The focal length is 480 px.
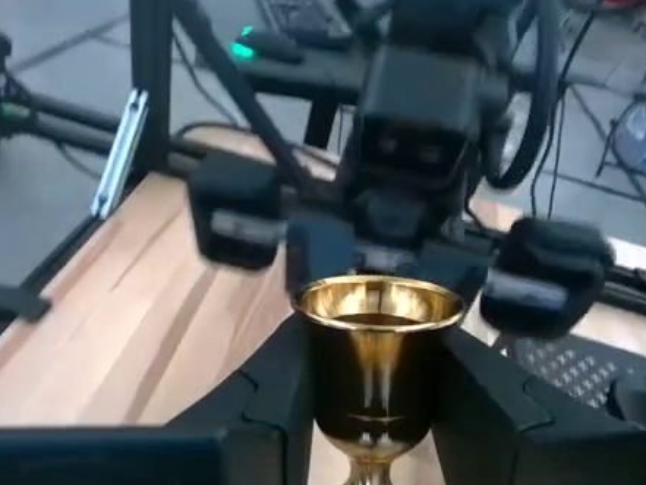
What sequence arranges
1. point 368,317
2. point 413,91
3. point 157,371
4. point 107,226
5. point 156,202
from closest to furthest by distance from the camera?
point 368,317, point 413,91, point 157,371, point 107,226, point 156,202

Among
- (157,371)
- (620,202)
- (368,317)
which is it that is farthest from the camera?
(620,202)

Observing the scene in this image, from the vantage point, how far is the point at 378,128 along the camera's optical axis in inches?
6.87

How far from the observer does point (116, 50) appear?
2982mm

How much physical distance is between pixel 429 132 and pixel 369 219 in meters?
0.039

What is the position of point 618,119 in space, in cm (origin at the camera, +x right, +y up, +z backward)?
(196.1, 81.5, -313.6)

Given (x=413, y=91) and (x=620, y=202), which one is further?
(x=620, y=202)

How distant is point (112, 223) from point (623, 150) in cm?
344.1

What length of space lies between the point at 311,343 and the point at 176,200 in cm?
54.7

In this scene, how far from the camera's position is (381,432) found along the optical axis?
8.8 cm

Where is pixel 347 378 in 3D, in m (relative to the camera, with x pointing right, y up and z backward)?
(0.005, -0.025, -0.087)

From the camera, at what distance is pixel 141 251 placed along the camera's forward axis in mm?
518

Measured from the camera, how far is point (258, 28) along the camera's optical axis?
33.80 inches

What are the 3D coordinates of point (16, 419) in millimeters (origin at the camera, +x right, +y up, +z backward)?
(-232, -134, -356)

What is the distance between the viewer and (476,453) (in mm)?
71

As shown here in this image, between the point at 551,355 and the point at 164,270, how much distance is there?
37.5 centimetres

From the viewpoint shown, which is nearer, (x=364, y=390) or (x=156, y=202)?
(x=364, y=390)

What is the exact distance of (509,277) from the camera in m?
0.190

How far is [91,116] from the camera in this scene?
0.668m

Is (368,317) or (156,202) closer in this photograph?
(368,317)

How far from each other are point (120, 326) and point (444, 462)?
1.356 feet

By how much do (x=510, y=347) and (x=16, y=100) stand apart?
0.688m

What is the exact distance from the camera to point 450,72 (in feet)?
0.589
